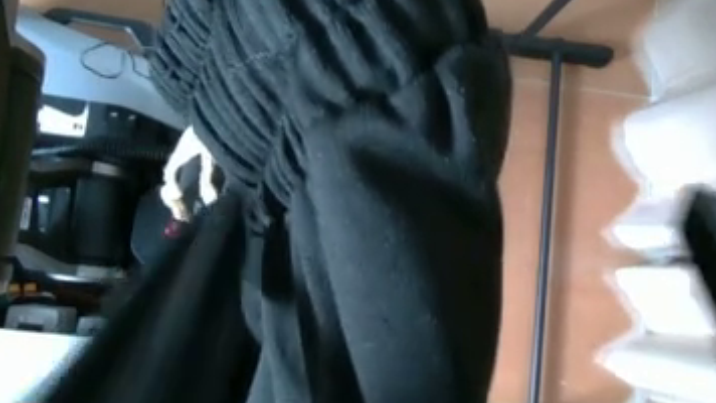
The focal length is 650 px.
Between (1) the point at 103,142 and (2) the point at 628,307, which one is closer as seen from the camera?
(1) the point at 103,142

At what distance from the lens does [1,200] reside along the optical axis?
444mm

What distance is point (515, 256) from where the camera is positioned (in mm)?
1247

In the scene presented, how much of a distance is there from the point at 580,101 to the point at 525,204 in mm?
248

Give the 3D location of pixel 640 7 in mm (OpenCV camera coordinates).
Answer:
(609, -419, 1356)

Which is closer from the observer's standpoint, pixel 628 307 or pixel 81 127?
pixel 81 127

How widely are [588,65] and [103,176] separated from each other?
3.112 feet

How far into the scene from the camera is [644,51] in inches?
52.07

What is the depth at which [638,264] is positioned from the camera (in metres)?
1.189

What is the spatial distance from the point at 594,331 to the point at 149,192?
2.886 ft

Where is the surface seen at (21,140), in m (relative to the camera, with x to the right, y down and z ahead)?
(-0.230, -0.041, 0.464)

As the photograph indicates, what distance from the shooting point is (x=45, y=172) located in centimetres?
97.2

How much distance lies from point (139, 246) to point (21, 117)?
54.7 cm

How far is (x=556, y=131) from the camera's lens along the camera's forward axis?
129.6 centimetres

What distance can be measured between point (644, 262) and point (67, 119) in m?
1.029

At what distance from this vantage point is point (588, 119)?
1.311 meters

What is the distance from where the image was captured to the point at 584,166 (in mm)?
1300

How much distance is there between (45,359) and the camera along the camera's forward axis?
36.98 inches

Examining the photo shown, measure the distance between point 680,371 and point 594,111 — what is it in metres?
0.558

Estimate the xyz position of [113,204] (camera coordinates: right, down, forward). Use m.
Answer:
(-0.361, 0.006, 0.991)
